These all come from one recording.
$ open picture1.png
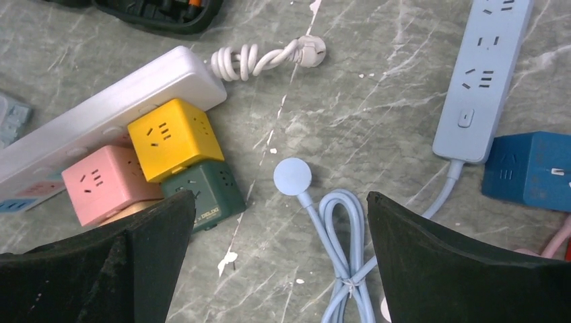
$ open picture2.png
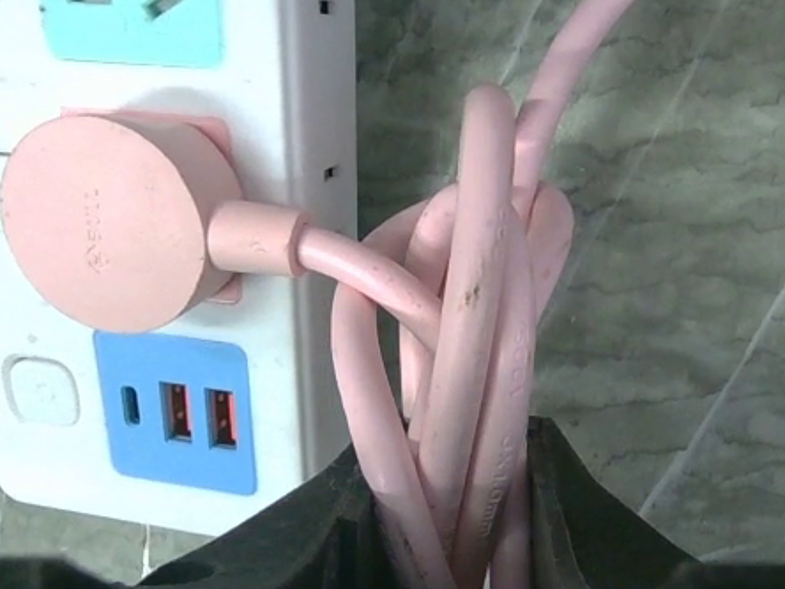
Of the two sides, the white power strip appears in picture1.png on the left.
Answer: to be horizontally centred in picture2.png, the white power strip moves right.
